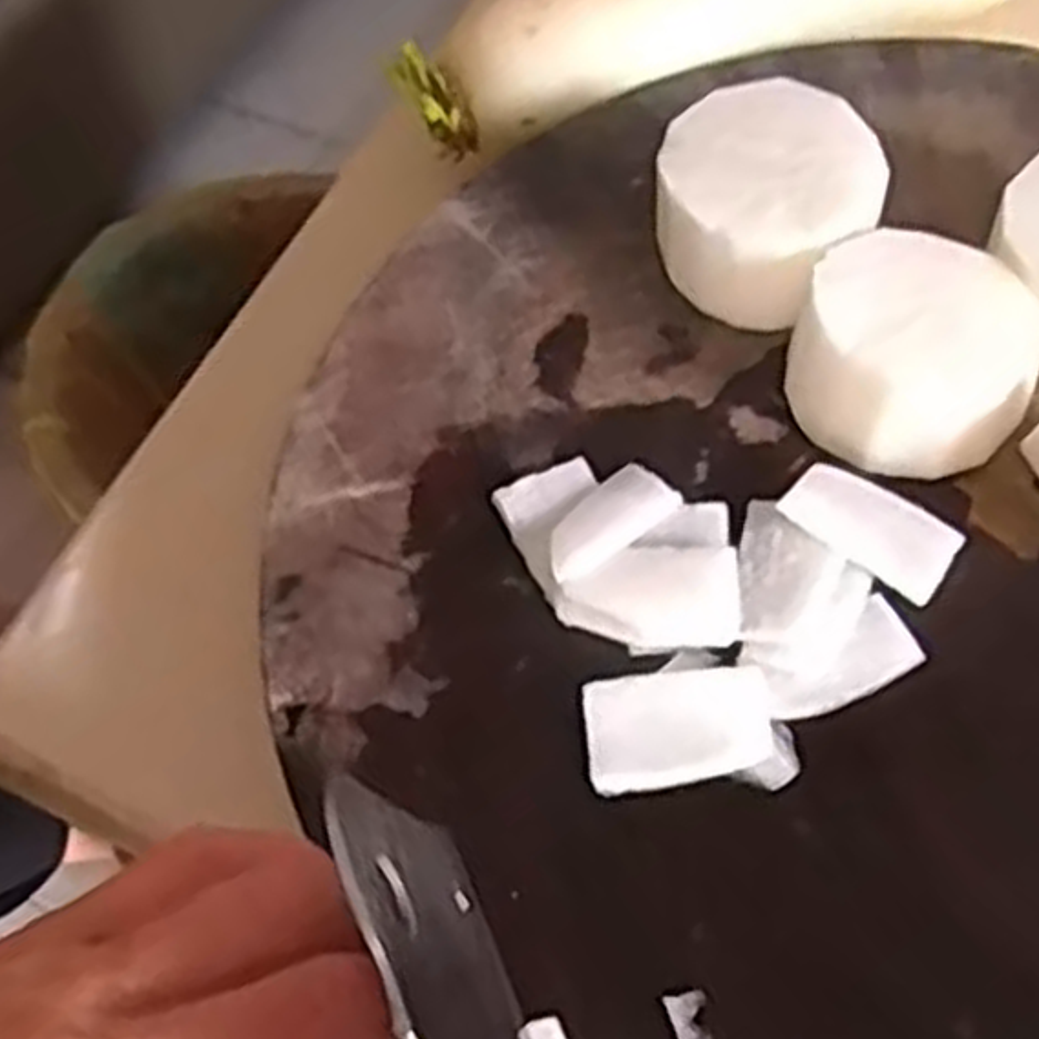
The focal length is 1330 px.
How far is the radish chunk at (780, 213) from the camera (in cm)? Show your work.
Endpoints: (769, 77), (769, 333)
Actual size ≈ 6.2 cm
Apparent size = 333 − 77 = 256 px
Distance from the camera = focal length × actual size / apparent size = 1330 × 6.2 / 256 = 32.2 cm
